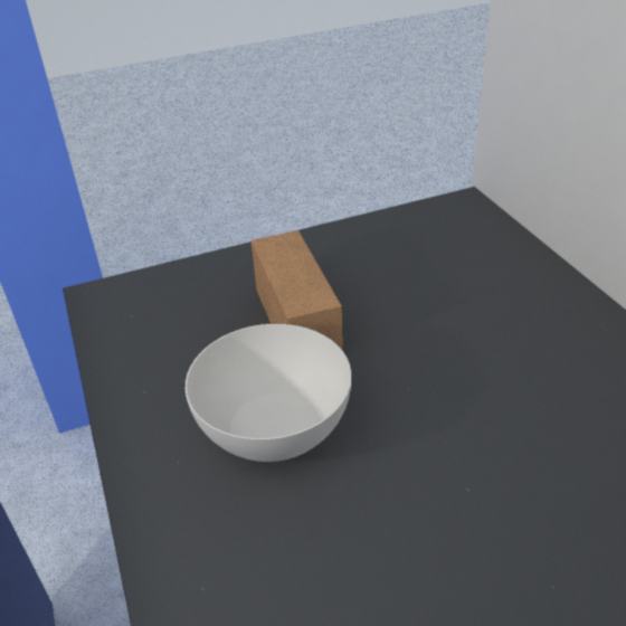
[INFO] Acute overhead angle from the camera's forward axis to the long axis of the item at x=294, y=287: 15°
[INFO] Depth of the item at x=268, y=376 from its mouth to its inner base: 95 mm
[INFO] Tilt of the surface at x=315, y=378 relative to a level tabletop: 55°
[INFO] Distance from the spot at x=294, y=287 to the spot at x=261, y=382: 156 mm
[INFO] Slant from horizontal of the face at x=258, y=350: 69°
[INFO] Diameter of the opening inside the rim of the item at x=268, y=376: 220 mm
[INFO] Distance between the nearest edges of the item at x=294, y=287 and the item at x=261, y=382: 6 mm
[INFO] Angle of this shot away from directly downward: 52°
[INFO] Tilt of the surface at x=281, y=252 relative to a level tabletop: 0°
